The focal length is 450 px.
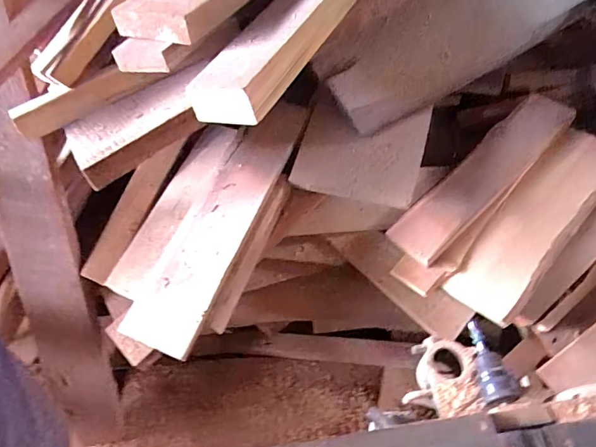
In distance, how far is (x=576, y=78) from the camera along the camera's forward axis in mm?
1278

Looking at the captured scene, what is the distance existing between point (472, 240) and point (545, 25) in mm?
601

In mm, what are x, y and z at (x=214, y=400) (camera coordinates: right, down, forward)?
(-224, 474, 1204)

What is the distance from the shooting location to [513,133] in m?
1.164

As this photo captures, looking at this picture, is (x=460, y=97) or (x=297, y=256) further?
(x=460, y=97)

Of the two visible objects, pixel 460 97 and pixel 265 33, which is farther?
pixel 460 97

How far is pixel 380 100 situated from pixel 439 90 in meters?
0.176

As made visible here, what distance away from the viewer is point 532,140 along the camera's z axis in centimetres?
115.6

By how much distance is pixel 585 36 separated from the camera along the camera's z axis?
4.293ft

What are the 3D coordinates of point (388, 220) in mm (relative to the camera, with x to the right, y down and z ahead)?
(216, -7, 1070)

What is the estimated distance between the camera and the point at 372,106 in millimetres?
1031

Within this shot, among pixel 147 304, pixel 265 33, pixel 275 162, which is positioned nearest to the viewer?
pixel 265 33

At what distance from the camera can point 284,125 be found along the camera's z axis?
104.9 cm

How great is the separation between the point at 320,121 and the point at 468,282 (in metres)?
0.501

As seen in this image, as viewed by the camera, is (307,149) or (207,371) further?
(207,371)

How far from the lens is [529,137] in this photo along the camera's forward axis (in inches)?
45.65

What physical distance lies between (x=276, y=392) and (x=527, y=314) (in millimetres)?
655

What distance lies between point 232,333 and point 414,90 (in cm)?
79.0

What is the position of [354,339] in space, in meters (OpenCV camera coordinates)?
(0.153, 0.315, 1.224)

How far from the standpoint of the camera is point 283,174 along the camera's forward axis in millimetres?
1015

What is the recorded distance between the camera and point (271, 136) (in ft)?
3.419

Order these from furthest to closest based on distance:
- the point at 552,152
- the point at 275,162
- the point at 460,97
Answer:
1. the point at 460,97
2. the point at 552,152
3. the point at 275,162

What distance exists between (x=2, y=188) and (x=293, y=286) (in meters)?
0.685
